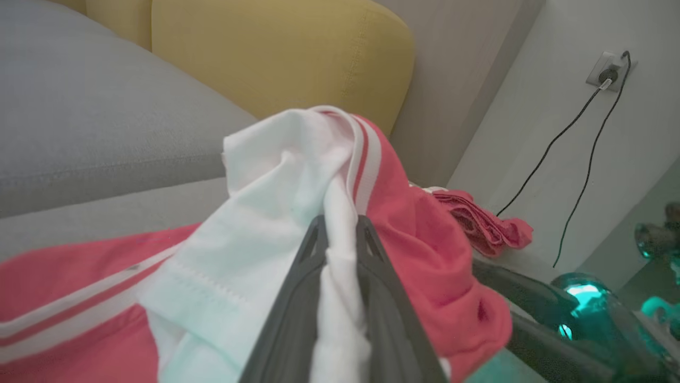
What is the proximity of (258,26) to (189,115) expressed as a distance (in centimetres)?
28.5

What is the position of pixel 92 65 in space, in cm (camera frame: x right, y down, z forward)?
(-59.1, -32.9, 58.6)

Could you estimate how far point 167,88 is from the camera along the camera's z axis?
0.62 meters

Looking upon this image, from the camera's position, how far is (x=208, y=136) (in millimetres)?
497

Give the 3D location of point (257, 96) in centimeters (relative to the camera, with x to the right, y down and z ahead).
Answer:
(-21.5, -27.8, 66.7)

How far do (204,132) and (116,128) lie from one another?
0.450 ft

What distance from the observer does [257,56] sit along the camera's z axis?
0.64m

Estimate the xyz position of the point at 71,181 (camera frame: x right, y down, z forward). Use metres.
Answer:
(-0.356, -0.030, 0.328)

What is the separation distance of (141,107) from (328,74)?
0.38 metres

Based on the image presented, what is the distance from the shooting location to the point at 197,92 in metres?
0.68

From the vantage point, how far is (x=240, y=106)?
70.9cm

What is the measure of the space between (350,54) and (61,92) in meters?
0.54

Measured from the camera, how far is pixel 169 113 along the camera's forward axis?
1.640ft

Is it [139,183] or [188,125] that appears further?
[188,125]

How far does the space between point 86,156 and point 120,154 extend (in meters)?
0.04

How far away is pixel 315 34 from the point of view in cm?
55.3

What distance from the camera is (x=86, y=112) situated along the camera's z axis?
40.1cm

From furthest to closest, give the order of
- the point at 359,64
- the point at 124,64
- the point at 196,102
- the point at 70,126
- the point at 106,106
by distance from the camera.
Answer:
the point at 124,64 → the point at 196,102 → the point at 359,64 → the point at 106,106 → the point at 70,126

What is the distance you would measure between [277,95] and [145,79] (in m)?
0.33

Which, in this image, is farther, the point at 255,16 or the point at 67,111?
the point at 255,16

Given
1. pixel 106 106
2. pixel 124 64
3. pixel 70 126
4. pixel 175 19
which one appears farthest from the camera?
pixel 175 19

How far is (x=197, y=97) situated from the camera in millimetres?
651

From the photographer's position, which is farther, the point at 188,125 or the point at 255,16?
the point at 255,16
